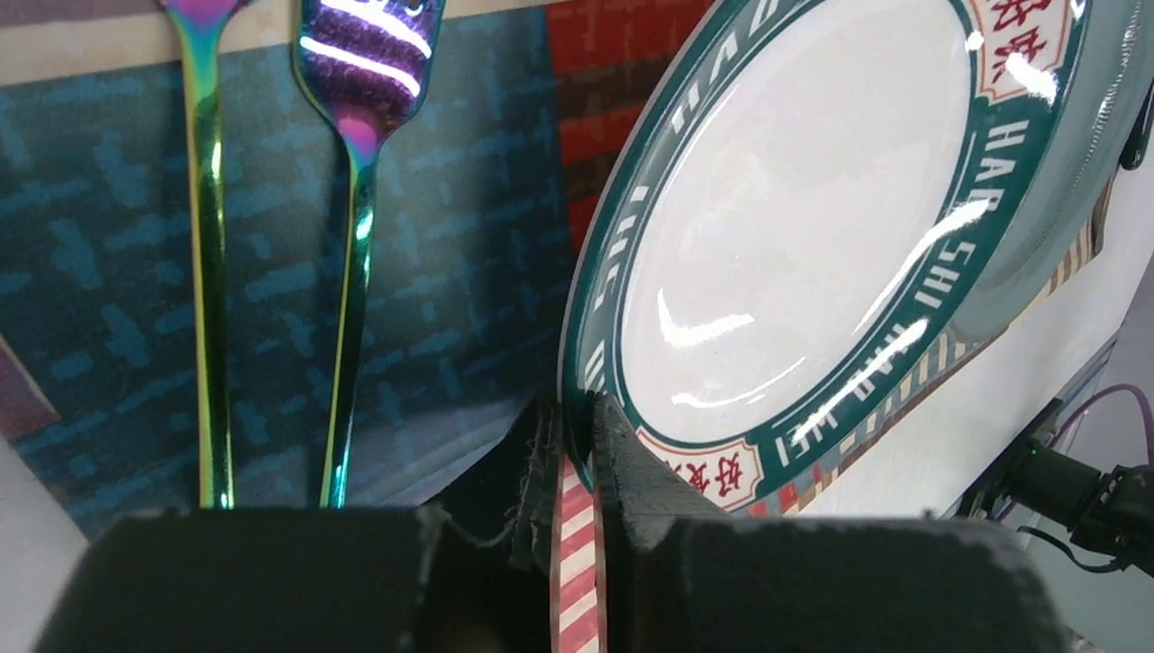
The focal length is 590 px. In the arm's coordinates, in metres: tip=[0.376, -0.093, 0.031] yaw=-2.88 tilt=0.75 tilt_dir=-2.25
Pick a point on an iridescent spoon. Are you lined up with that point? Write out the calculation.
Iridescent spoon: at (362, 51)
Going straight down, the gripper lands at: (551, 384)
Gap right in the picture ~ -0.038 m
Gap up in the picture ~ 0.082 m
Picture right, in the arm's axes = (cos(yaw), sin(yaw)) = (cos(-2.88), sin(-2.88)) = (-0.966, -0.259)
Picture up, in the arm's axes = (-sin(yaw), cos(yaw)) = (0.259, -0.966)
Move = gap right * picture right + gap up * picture up = -0.038 * (-0.966, -0.259) + 0.082 * (0.259, -0.966) = (0.058, -0.069) m
New position = tip + move = (0.376, -0.093) + (0.058, -0.069) = (0.434, -0.162) m
Length of the move = sqrt(0.058**2 + (-0.069)**2) = 0.090 m
Lined up (within 0.02 m)? 0.090 >= 0.02, so no
